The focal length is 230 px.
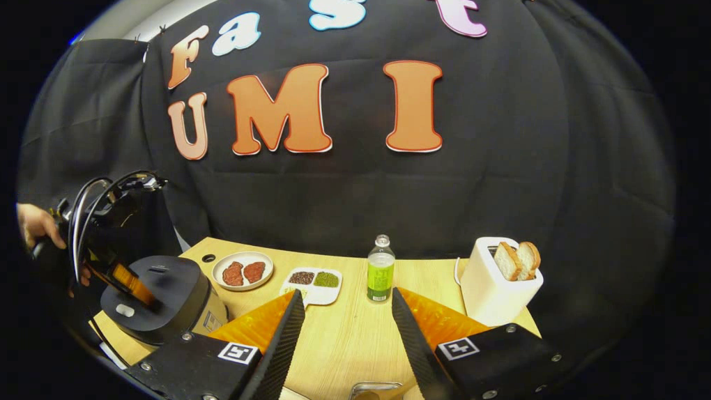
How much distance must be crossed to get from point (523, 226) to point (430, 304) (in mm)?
702

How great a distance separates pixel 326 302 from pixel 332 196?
1.151 feet

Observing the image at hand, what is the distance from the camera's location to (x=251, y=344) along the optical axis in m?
0.07

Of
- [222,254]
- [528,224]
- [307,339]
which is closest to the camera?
[307,339]

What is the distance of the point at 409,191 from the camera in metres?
0.63

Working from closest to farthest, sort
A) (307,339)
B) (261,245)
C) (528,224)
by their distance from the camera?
(307,339)
(528,224)
(261,245)

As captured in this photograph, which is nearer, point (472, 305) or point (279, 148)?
point (472, 305)

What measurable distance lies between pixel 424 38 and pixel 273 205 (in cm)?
77.9

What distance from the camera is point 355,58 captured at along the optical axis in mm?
509

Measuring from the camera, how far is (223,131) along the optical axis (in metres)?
0.65

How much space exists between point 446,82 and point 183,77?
0.97m

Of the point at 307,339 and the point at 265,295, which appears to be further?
the point at 265,295

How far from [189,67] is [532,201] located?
138.5 centimetres

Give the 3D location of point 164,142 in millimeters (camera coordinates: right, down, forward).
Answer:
(-855, -290, 698)

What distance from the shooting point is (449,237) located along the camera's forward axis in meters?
0.66

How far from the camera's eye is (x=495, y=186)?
572 mm

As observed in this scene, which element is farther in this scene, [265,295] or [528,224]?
[528,224]

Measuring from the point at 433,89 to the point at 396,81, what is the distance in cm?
10.4

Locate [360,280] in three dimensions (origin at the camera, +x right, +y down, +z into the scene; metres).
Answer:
(0.017, 0.253, 0.582)

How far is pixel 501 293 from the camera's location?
0.30 meters

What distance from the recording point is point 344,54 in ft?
1.66

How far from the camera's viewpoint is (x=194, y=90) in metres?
0.59

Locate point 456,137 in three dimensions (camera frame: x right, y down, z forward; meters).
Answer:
(0.283, -0.193, 0.551)
